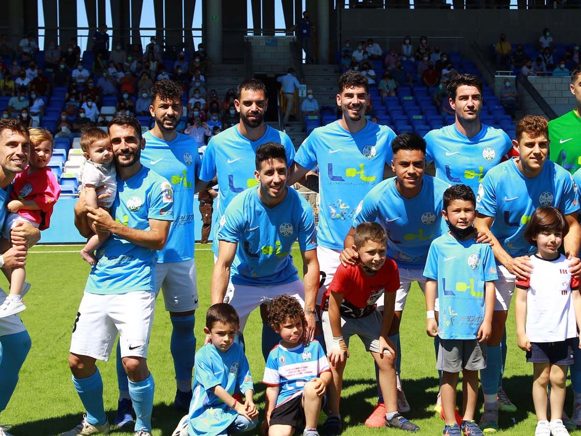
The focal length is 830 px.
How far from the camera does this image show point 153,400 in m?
5.97

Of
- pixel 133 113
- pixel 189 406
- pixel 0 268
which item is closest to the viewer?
pixel 0 268

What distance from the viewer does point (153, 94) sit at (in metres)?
6.10

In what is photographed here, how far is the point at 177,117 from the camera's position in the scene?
598 cm

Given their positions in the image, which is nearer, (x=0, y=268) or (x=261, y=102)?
(x=0, y=268)

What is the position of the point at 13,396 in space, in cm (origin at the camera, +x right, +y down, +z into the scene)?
(-210, 135, 649)

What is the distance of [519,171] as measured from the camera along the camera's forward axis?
18.2 ft

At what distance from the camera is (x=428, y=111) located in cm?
2226

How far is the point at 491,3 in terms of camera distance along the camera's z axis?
101 feet

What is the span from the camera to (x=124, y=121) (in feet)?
17.2

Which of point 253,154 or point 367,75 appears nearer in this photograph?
point 253,154

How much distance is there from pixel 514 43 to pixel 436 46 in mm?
3202

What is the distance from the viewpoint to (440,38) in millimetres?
27541

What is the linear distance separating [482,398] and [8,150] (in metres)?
3.71

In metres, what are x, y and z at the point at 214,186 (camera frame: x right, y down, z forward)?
(-0.60, -0.25, 6.71)

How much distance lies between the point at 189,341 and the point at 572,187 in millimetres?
2890

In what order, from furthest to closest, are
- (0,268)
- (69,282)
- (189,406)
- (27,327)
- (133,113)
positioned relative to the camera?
(133,113)
(69,282)
(27,327)
(189,406)
(0,268)

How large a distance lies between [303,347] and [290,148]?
5.39 feet

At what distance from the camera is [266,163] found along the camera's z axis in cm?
536

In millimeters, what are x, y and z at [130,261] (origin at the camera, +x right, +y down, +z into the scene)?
(-997, 272, 5290)

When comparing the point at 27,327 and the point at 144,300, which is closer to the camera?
the point at 144,300

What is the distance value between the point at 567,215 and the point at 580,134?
720mm

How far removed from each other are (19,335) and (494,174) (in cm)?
325
